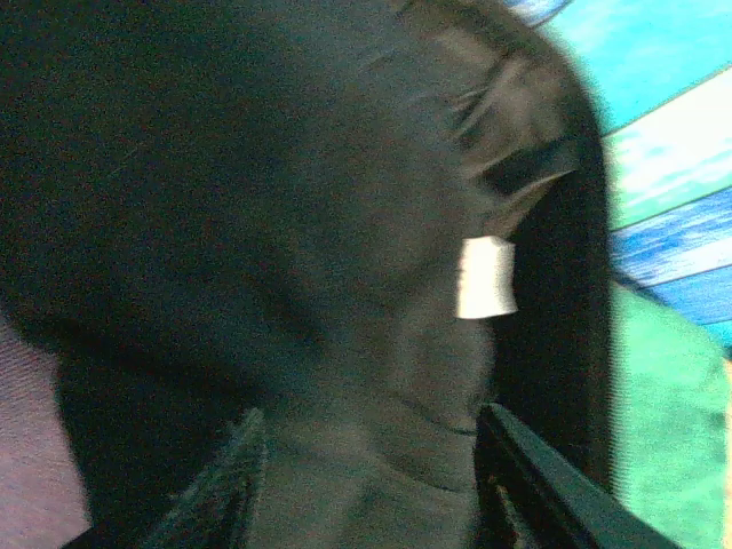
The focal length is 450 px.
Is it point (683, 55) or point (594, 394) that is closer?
point (594, 394)

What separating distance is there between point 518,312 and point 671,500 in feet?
0.68

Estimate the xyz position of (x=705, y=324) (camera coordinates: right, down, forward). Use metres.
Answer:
(0.360, 0.053, 0.472)

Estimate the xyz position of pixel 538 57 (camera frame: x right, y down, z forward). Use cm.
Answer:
(9.6, -12.3, 25.0)

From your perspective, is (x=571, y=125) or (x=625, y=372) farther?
(x=625, y=372)

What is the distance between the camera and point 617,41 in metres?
0.26

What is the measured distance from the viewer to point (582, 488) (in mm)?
60

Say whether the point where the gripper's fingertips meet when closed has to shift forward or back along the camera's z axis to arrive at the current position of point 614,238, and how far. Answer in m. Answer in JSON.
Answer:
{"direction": "forward", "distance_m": 0.132}

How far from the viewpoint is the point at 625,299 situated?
338 mm

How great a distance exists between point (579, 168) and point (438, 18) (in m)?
0.11

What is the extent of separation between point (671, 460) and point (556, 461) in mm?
349

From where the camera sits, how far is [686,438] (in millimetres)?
348

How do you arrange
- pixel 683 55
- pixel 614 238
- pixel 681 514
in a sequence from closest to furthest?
pixel 614 238 < pixel 683 55 < pixel 681 514

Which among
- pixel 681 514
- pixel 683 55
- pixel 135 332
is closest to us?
pixel 135 332

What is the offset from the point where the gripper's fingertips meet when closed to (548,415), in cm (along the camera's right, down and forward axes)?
(8.6, 3.4, 11.7)

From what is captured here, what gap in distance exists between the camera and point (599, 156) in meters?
0.25

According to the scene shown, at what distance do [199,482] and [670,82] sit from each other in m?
0.33

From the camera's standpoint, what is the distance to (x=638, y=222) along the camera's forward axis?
37.3 cm

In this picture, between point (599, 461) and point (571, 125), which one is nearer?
point (599, 461)

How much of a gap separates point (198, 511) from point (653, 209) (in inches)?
15.69

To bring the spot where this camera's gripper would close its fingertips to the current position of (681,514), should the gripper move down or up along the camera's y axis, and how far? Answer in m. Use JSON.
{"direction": "down", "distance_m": 0.141}

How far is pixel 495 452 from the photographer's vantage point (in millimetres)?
81

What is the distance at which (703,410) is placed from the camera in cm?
36.9

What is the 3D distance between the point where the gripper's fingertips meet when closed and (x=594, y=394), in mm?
149

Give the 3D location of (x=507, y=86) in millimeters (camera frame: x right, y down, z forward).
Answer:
(81, -111, 260)

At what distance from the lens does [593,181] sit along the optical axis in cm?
24.3

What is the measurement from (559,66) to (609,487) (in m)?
0.22
